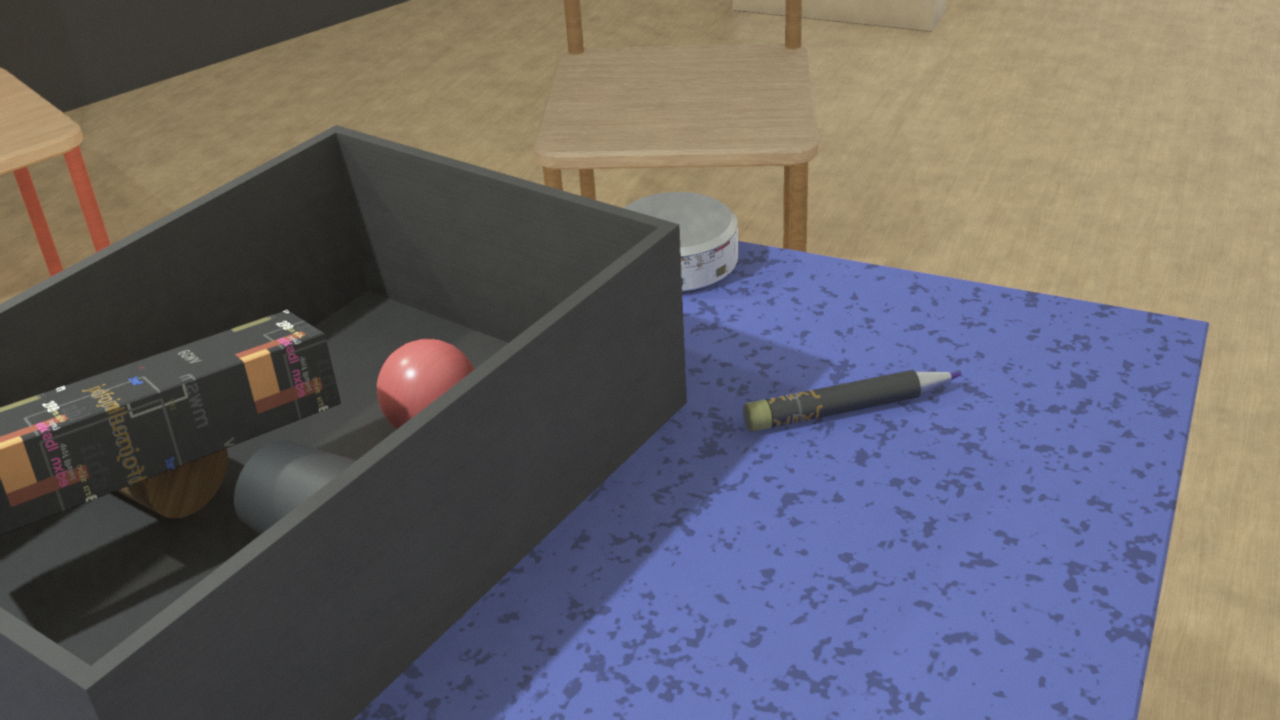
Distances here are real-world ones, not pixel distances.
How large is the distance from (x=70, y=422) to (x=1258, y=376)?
207.9cm

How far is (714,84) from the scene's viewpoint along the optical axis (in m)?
2.217

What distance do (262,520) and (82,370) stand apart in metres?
0.160

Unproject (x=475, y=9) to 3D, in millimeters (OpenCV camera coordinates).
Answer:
(-473, -1009, 3863)

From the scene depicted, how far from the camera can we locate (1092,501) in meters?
0.701

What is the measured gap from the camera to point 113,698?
0.484 meters

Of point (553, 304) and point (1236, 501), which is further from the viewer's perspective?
point (1236, 501)

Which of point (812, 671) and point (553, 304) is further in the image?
point (553, 304)

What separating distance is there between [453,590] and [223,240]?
280 millimetres

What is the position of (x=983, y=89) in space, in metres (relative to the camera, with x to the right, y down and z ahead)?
(0.828, -0.652, 3.234)

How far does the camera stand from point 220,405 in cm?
66.8

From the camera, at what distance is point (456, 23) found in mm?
3780

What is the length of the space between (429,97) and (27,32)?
98.0 centimetres

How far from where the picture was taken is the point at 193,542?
0.708 meters

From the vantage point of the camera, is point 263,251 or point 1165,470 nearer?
point 1165,470

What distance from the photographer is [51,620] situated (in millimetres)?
666

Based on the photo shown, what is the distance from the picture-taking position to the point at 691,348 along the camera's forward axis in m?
0.836
